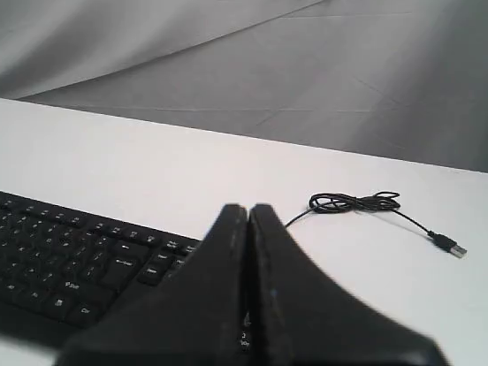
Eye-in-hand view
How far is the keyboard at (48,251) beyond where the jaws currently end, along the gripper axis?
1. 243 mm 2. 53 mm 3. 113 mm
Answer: 1. 243 mm
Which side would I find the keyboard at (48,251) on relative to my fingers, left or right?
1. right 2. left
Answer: 2. left
